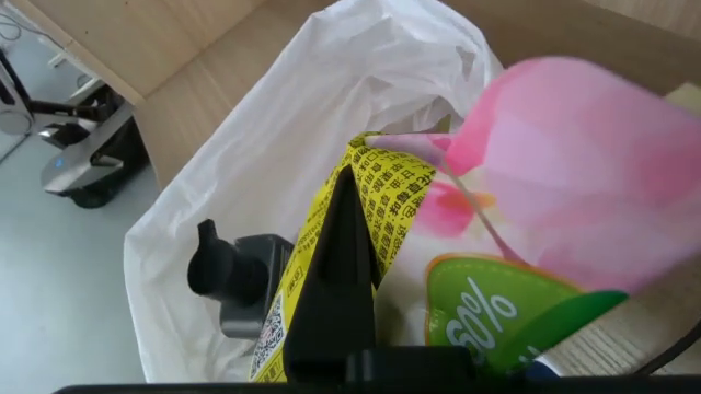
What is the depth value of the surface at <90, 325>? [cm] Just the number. 132.4
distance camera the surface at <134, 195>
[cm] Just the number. 160.7
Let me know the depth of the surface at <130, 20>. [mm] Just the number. 479
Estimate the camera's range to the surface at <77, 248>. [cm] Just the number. 155.2
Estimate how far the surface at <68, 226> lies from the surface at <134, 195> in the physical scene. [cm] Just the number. 37.2
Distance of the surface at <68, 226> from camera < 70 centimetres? No
